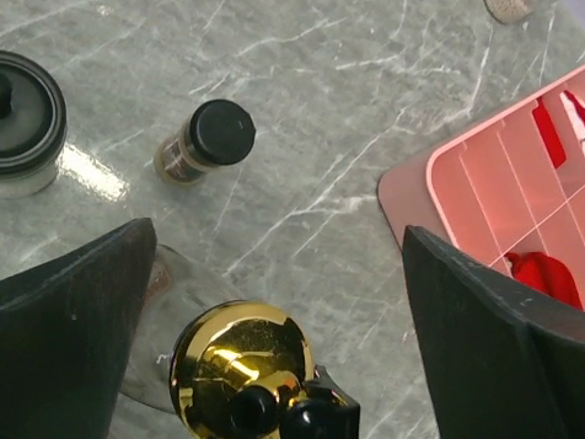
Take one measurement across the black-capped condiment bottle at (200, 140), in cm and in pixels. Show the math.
Actual size ≈ 3.4 cm
Endpoints: (184, 124), (225, 165)
Size in the image = √((225 - 184)² + (165 - 124)²) = 58 px
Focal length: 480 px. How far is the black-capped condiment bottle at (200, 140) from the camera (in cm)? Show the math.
Depth = focal length · actual size / size in the image = 480 · 3.4 / 58 = 28.1 cm
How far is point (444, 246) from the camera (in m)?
0.120
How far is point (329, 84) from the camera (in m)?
0.459
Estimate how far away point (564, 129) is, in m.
0.524
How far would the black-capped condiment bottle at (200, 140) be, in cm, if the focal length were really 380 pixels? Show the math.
Depth = focal length · actual size / size in the image = 380 · 3.4 / 58 = 22.3 cm
